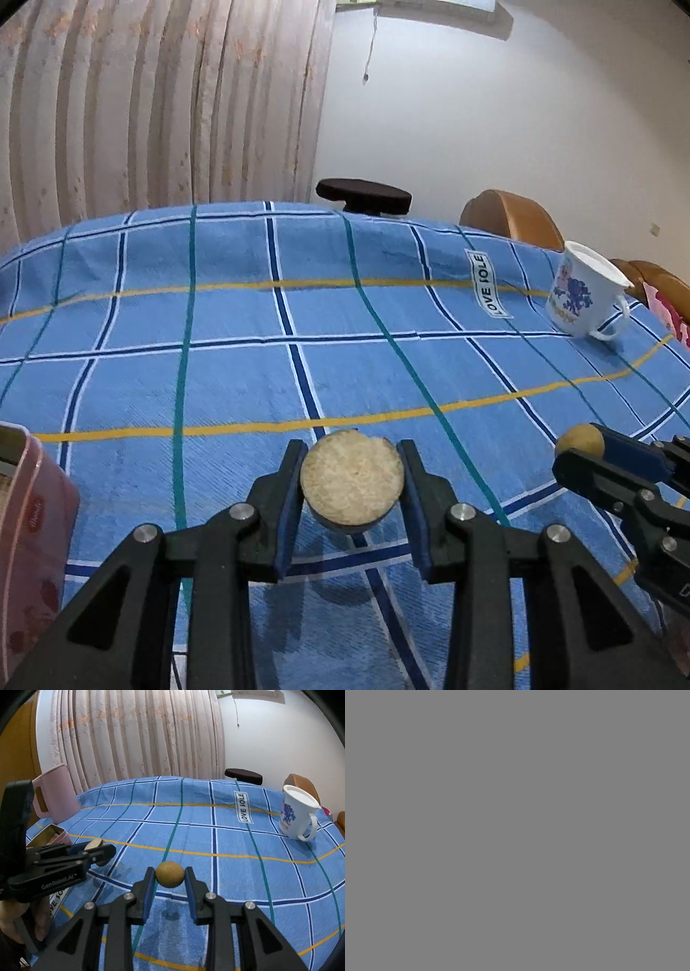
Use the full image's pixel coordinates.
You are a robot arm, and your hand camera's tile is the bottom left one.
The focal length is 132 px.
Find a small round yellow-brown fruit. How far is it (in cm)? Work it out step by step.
Pixel: (170, 874)
Edge pixels: (170, 861), (170, 888)
Size in pixels = 888 − 861 = 27 px
True size ≈ 2.4 cm
Depth = focal length × true size / size in pixels = 132 × 2.4 / 27 = 11.7 cm
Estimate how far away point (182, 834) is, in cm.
24.4
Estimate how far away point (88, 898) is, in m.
0.15
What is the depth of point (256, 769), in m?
1.71
